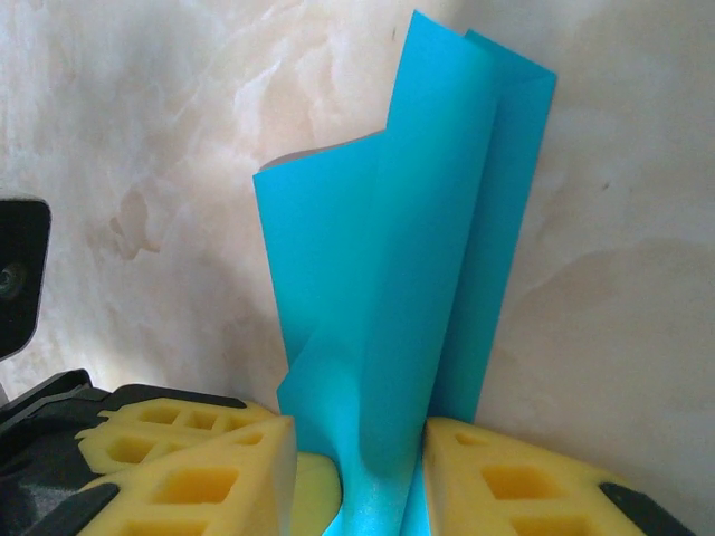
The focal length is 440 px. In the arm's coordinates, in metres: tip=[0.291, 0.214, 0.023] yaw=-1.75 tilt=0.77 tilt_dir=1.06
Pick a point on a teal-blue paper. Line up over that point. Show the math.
Teal-blue paper: at (371, 220)
Going straight down, the gripper lands at: (365, 435)
Gap right in the picture ≈ -0.002 m
Gap up in the picture ≈ 0.046 m
Picture right, in the arm's axes = (cos(yaw), sin(yaw)) = (cos(-1.75), sin(-1.75)) = (-0.178, -0.984)
Picture up, in the arm's axes = (-sin(yaw), cos(yaw)) = (0.984, -0.178)
Move = gap right * picture right + gap up * picture up = -0.002 * (-0.178, -0.984) + 0.046 * (0.984, -0.178) = (0.046, -0.006) m
Goal = tip + move = (0.291, 0.214) + (0.046, -0.006) = (0.337, 0.208) m
Distance to move = sqrt(0.046^2 + (-0.006)^2) = 0.046 m
Lined up before moving (within 0.02 m)? 0.046 >= 0.02, so no
